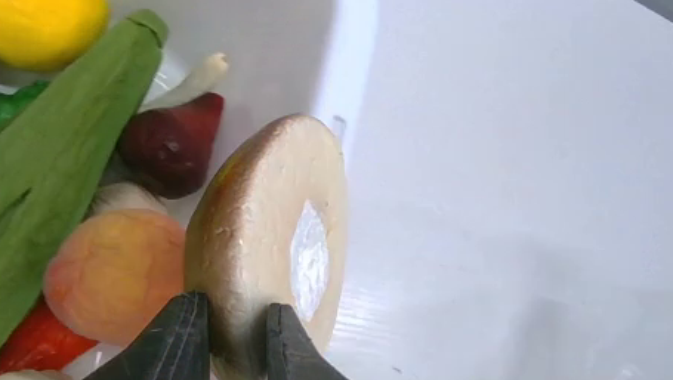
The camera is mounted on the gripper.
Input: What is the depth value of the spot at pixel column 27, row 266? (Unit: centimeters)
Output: 27.1 centimeters
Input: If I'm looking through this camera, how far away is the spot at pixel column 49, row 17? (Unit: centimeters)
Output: 31.0 centimeters
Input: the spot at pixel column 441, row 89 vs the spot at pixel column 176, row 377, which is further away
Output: the spot at pixel column 441, row 89
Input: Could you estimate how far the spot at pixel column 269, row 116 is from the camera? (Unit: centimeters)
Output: 30.7 centimeters
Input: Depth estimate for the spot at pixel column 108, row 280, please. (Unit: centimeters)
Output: 25.7 centimeters
